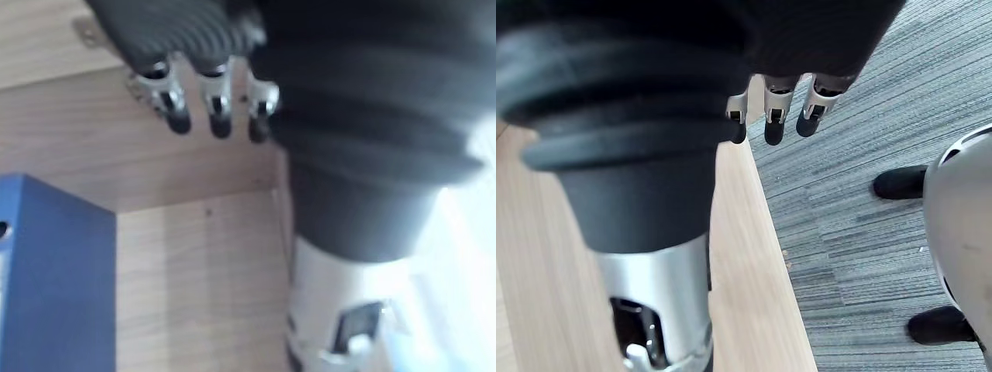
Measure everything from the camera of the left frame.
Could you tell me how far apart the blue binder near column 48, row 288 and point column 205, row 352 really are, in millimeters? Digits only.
249

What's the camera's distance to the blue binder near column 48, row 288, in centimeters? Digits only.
33.5

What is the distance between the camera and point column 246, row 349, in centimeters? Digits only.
43.0

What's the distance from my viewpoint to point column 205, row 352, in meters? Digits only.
0.435

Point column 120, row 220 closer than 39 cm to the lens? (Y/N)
N

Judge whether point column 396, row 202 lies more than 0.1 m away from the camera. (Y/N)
N

